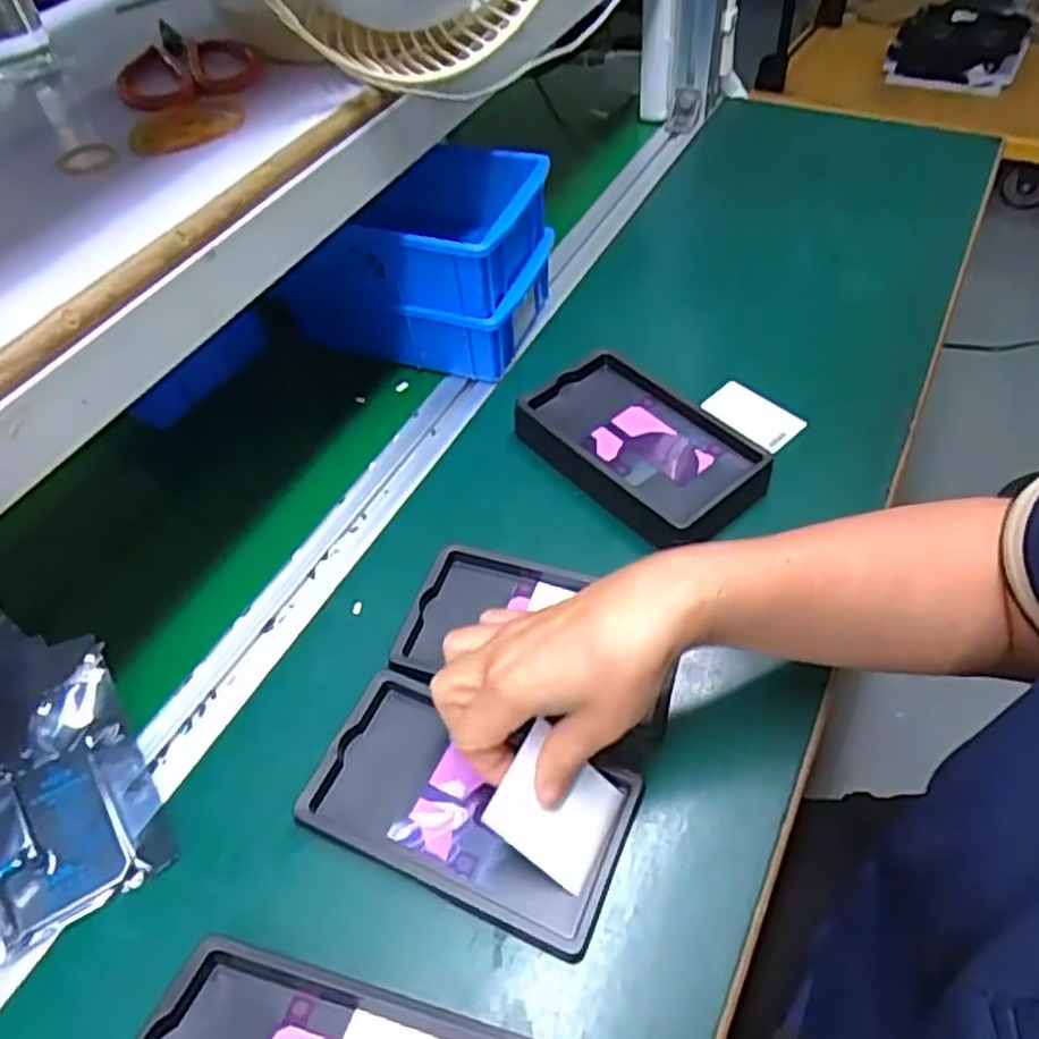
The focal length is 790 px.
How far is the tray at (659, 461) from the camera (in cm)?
54.8
